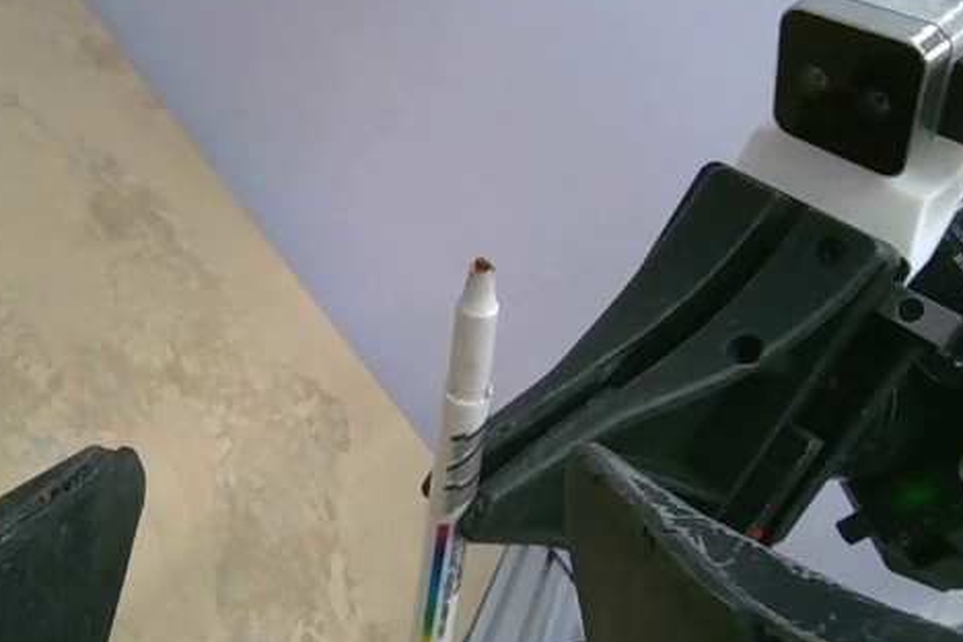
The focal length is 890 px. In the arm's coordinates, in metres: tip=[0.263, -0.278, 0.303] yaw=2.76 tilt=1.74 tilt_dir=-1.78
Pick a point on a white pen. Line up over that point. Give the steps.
White pen: at (474, 317)
Going straight down, the gripper lands: below the image
Error right in the image ≈ 0.010 m
Error up in the image ≈ 0.029 m
Image right, in the arm's axes = (cos(yaw), sin(yaw)) = (cos(2.76), sin(2.76)) = (-0.928, 0.372)
Image up, in the arm's axes = (-sin(yaw), cos(yaw)) = (-0.372, -0.928)
Move = error right · image right + error up · image up = 0.010 · (-0.928, 0.372) + 0.029 · (-0.372, -0.928) = (-0.020, -0.023) m
Goal = tip + move = (0.263, -0.278) + (-0.020, -0.023) = (0.243, -0.301) m
Length of the move = √((-0.020)² + (-0.023)²) = 0.030 m
Already lined up (within 0.02 m)? 0.030 ≥ 0.02, so no
